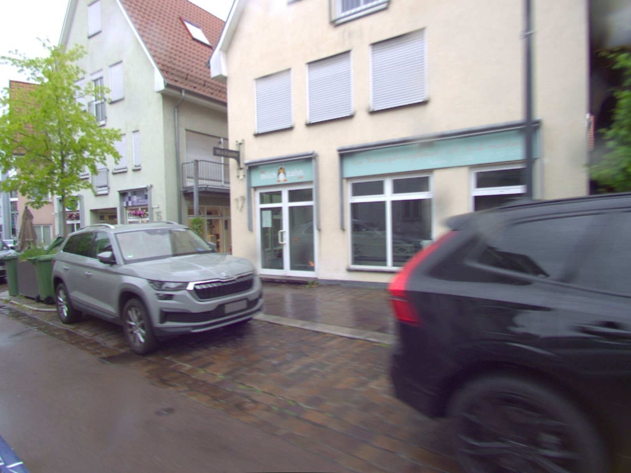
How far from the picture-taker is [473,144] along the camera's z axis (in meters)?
7.53

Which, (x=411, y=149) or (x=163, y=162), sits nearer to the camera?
(x=411, y=149)

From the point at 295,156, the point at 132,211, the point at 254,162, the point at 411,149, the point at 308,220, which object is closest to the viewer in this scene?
the point at 411,149

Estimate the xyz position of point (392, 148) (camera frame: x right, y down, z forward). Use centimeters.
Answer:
(159, -179, 828)

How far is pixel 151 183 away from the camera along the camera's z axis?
14123 millimetres

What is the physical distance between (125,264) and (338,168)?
5.25m

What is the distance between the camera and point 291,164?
9.63 meters

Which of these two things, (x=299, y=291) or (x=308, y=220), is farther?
(x=308, y=220)

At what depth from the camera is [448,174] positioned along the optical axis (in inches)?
307

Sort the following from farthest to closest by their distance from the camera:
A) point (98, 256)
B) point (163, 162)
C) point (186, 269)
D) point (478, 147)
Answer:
point (163, 162) → point (478, 147) → point (98, 256) → point (186, 269)

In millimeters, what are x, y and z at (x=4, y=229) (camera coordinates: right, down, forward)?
(-50506, -1073, 61327)

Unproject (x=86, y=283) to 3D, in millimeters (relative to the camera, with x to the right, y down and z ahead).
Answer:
(-3431, 683, 5712)

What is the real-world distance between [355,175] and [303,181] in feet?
4.52

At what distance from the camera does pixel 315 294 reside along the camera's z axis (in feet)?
30.9

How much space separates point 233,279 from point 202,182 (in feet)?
36.6

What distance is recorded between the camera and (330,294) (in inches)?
362

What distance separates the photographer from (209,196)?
14.3 metres

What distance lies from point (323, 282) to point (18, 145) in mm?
8064

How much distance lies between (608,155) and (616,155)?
355 mm

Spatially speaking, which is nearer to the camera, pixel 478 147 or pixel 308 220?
pixel 478 147

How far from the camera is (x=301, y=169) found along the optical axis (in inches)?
373

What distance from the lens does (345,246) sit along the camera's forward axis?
9.02 m

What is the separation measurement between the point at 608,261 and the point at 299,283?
7.76 meters
